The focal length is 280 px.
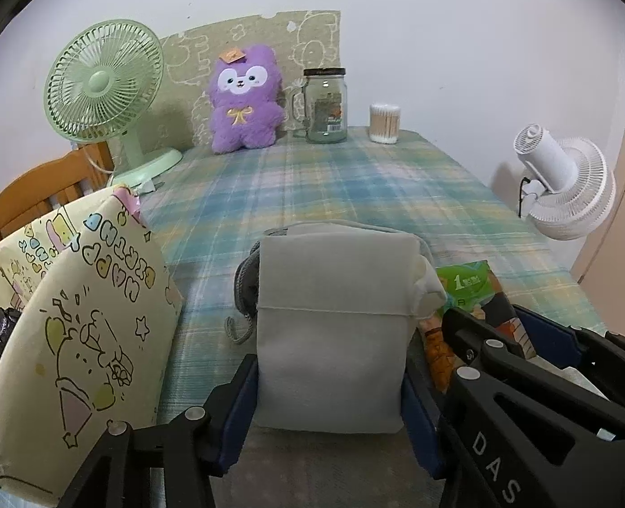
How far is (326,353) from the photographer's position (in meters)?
0.099

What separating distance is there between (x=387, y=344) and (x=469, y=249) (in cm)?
16.8

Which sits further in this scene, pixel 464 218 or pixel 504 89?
pixel 504 89

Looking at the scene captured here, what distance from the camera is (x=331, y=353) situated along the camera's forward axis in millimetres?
99

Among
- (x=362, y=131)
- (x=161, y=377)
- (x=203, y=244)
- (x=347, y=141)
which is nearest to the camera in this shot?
(x=161, y=377)

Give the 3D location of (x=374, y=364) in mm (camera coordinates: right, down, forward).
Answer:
(23, 41, 95)

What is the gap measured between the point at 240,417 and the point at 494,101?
0.780 meters

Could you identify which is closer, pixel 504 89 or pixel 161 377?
pixel 161 377

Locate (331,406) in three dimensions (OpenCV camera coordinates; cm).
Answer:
(0.7, 5.9, 9.5)

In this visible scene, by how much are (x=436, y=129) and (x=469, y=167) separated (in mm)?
148

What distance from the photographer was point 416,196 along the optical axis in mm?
294

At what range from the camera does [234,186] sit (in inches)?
13.55

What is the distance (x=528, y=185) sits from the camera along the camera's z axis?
48.5 centimetres

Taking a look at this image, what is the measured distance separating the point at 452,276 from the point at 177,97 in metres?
0.622

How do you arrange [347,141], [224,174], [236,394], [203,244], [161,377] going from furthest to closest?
[347,141], [224,174], [203,244], [161,377], [236,394]

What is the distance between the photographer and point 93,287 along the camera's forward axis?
88mm

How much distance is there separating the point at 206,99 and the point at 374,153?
378 mm

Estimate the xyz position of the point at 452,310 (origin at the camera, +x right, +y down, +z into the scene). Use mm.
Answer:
(67, 25, 119)

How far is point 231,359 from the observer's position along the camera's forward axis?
14.9 cm

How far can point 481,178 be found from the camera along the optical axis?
64.5 cm

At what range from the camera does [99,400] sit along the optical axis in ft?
0.243

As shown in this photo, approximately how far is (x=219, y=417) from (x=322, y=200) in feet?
0.820

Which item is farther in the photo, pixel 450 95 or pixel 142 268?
pixel 450 95
